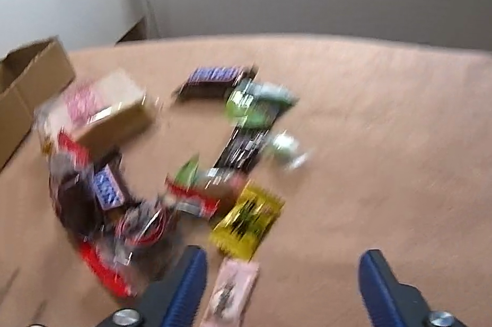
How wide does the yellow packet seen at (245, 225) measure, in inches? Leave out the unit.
1.0

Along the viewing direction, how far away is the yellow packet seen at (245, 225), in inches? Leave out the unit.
7.7

